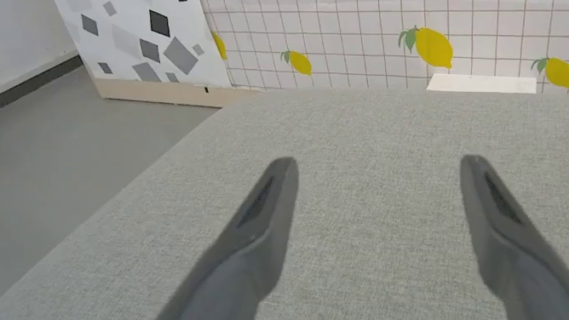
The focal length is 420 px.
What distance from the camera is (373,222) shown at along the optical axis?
263 millimetres

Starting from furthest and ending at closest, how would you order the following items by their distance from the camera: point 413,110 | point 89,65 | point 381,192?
point 89,65, point 413,110, point 381,192

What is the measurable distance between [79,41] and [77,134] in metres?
0.299

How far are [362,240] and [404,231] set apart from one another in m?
0.026

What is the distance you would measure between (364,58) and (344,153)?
0.693 metres

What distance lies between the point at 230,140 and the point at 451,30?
635 mm

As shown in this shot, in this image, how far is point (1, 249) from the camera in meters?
1.044

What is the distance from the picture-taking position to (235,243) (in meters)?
0.091

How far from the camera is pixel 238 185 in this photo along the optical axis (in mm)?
341

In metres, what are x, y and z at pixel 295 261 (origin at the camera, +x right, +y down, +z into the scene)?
(0.007, 0.061, 0.256)

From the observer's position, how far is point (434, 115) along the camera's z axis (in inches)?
14.10

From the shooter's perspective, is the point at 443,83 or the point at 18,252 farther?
the point at 18,252

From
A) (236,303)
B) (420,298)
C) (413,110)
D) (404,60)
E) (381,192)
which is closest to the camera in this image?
(236,303)

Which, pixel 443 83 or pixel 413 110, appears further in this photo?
pixel 443 83

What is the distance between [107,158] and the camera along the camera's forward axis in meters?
1.253

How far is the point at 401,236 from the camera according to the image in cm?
24.8

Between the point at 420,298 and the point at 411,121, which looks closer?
the point at 420,298

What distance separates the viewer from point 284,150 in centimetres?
36.9

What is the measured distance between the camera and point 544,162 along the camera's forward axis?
26.5cm

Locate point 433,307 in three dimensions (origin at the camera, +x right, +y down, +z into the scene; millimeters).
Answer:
(74, 74, 203)

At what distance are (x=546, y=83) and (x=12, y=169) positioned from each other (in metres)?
1.440

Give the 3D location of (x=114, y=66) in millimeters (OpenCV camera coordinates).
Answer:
(-540, -303, 1443)

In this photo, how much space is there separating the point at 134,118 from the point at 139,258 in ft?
3.935
